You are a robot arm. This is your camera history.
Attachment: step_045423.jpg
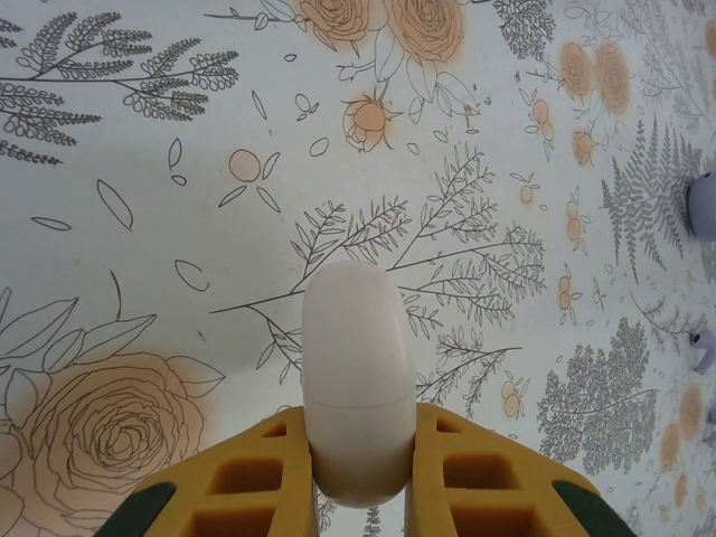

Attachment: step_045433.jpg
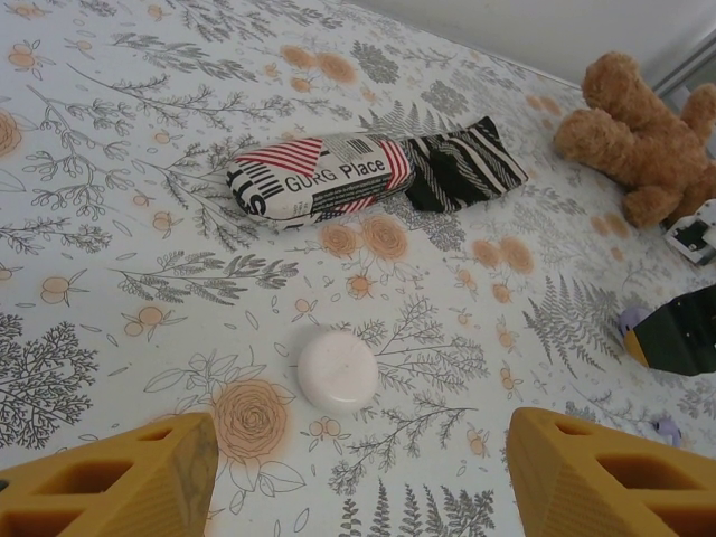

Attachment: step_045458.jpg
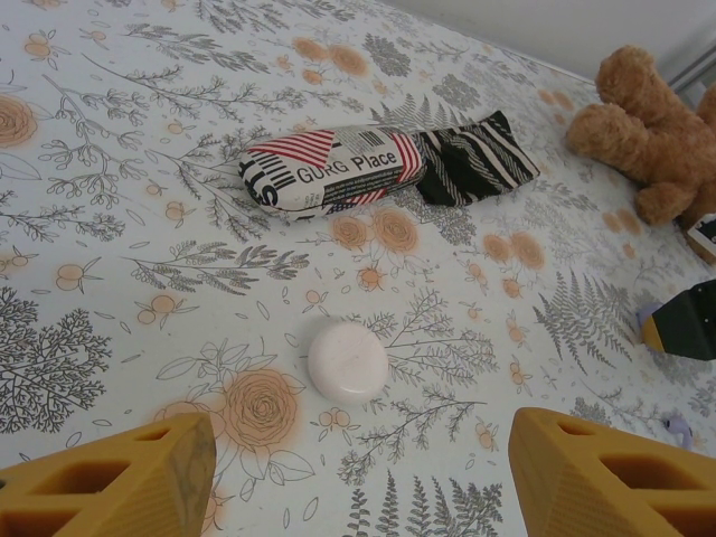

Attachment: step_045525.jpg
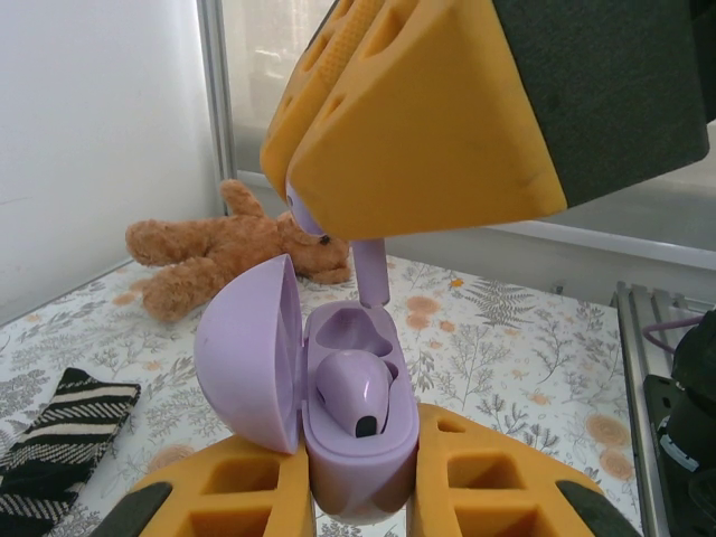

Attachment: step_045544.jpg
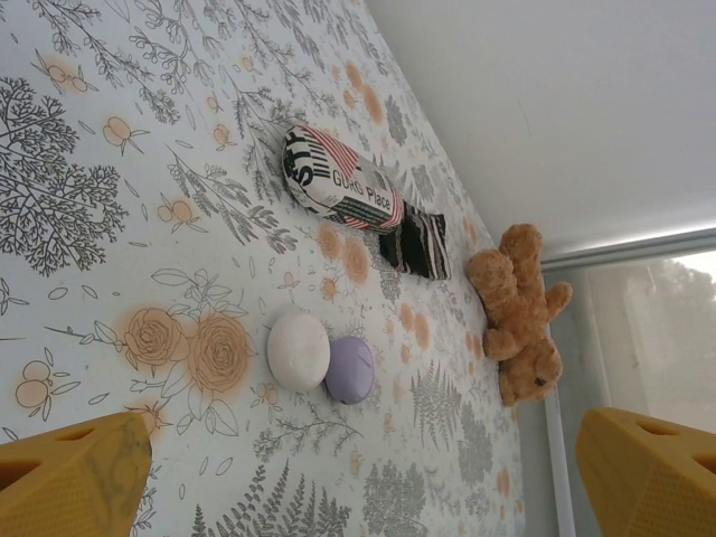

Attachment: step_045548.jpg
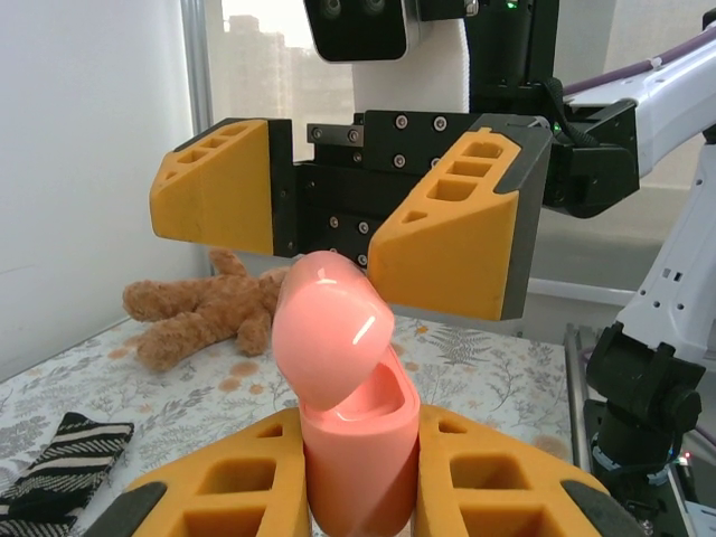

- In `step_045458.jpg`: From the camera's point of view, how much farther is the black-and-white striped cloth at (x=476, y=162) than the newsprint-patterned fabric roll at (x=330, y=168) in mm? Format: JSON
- {"result_mm": 121}
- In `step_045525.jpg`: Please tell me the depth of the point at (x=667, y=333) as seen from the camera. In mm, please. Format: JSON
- {"result_mm": 569}
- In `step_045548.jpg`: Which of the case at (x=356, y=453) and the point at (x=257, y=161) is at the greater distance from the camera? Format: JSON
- {"result": "point at (x=257, y=161)"}
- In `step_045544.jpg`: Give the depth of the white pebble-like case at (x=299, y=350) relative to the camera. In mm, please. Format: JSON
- {"result_mm": 263}
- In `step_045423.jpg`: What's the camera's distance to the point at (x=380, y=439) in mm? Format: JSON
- {"result_mm": 72}
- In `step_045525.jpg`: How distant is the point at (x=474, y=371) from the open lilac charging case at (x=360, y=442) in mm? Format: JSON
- {"result_mm": 455}
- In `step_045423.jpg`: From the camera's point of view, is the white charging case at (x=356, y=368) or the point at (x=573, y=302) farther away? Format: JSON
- {"result": "point at (x=573, y=302)"}
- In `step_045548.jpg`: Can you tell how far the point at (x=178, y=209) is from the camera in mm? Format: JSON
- {"result_mm": 151}
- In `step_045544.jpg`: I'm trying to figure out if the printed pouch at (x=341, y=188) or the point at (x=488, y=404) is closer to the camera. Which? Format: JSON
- {"result": "printed pouch at (x=341, y=188)"}
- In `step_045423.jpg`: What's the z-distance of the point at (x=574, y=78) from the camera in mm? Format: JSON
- {"result_mm": 225}
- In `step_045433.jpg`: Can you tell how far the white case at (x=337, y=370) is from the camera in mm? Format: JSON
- {"result_mm": 252}
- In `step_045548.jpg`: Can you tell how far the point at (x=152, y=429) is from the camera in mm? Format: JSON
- {"result_mm": 507}
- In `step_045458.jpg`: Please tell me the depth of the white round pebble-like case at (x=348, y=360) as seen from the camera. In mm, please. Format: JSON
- {"result_mm": 253}
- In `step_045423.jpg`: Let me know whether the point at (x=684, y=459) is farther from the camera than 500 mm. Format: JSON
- {"result": false}
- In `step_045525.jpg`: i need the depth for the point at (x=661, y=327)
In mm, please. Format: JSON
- {"result_mm": 560}
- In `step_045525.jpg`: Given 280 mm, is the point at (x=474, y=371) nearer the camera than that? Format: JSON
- {"result": false}
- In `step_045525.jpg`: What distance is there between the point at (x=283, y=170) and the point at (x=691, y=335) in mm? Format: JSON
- {"result_mm": 395}
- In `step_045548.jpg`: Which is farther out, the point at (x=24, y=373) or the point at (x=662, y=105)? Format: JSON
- {"result": "point at (x=24, y=373)"}
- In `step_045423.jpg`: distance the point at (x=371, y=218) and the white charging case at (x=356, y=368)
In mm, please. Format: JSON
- {"result_mm": 85}
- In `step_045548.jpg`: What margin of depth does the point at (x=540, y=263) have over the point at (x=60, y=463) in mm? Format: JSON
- {"result_mm": 362}
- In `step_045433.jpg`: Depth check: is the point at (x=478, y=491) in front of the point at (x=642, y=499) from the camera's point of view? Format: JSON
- {"result": false}
